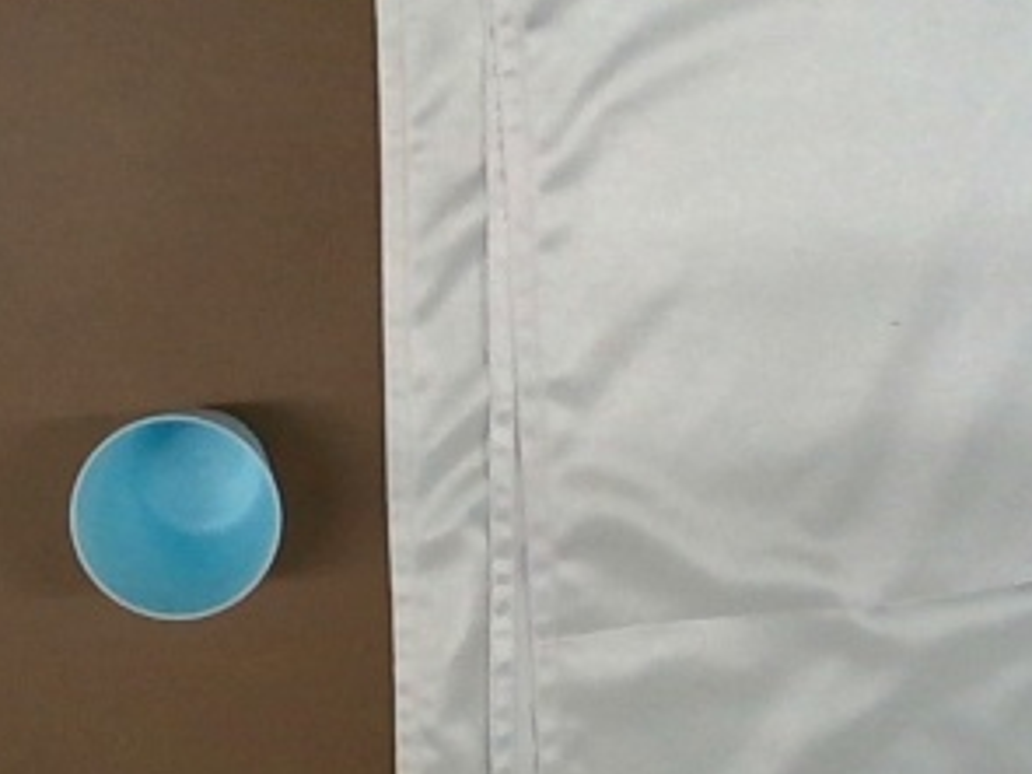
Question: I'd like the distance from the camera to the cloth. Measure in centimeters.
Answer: 56.2 cm

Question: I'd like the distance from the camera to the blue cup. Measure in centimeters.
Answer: 57.4 cm

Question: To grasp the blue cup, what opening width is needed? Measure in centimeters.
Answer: 8.4 cm

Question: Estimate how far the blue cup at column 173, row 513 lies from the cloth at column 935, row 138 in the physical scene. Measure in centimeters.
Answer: 35.5 cm

